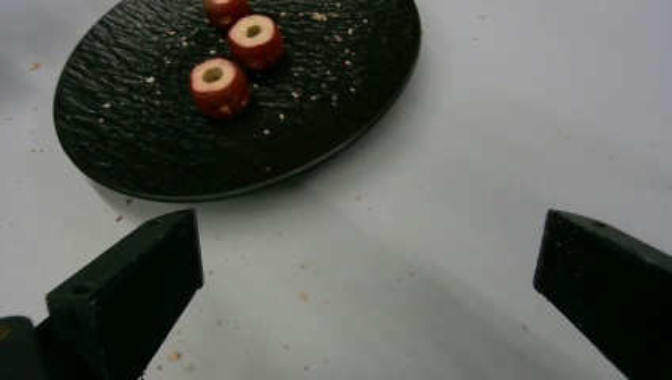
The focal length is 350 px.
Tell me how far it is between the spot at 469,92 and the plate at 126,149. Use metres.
Approx. 0.180 m
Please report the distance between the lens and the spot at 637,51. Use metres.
Approx. 0.181 m
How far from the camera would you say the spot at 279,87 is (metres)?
Approx. 0.190 m
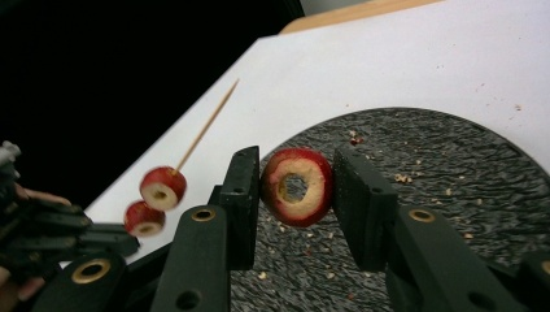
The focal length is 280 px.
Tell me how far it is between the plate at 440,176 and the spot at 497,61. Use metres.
Approx. 0.123 m
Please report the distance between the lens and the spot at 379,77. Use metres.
Approx. 0.282 m
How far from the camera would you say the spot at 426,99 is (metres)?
Approx. 0.228 m
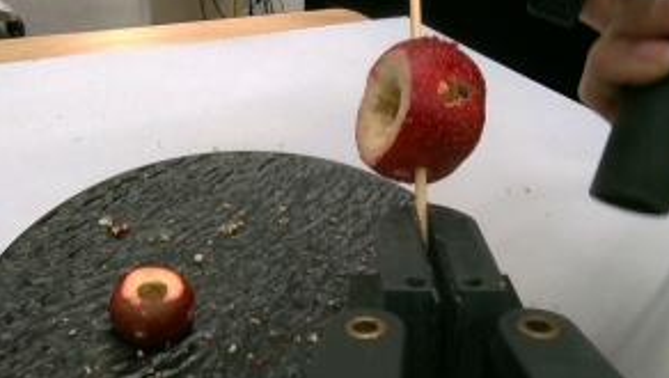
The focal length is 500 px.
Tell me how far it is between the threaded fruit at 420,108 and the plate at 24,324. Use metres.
Approx. 0.168 m
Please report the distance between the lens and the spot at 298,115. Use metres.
Approx. 0.375 m
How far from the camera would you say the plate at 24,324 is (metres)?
Approx. 0.180 m
